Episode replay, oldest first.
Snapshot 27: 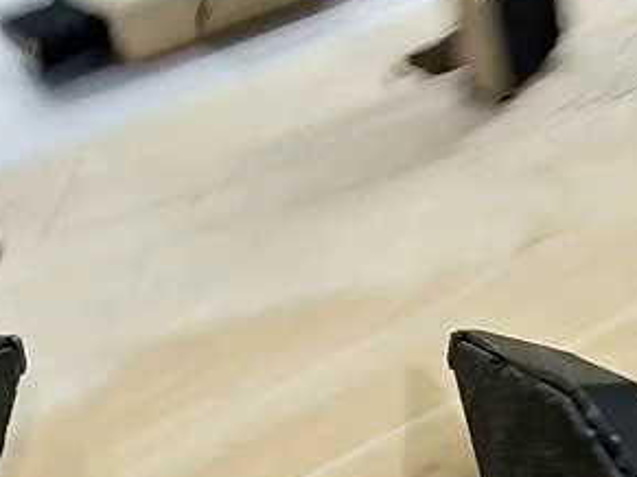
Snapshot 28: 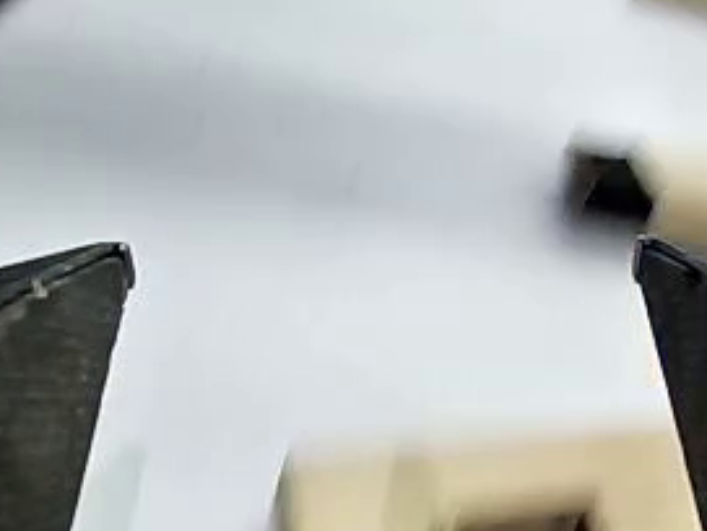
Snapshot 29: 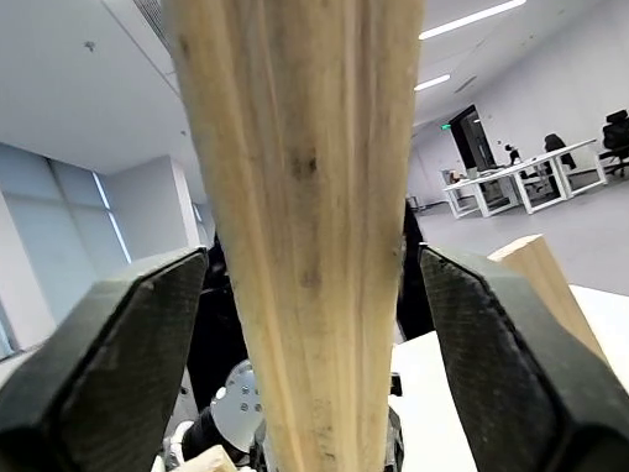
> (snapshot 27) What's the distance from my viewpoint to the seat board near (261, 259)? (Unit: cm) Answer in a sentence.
The camera sees the seat board near (261, 259) at a depth of 13.5 cm.
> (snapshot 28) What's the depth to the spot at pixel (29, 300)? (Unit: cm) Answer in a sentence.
The spot at pixel (29, 300) lies at roughly 7.7 cm from the camera.
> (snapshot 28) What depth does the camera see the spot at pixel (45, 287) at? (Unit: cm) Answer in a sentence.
Seen from the camera, the spot at pixel (45, 287) lies at a depth of 8.0 cm.
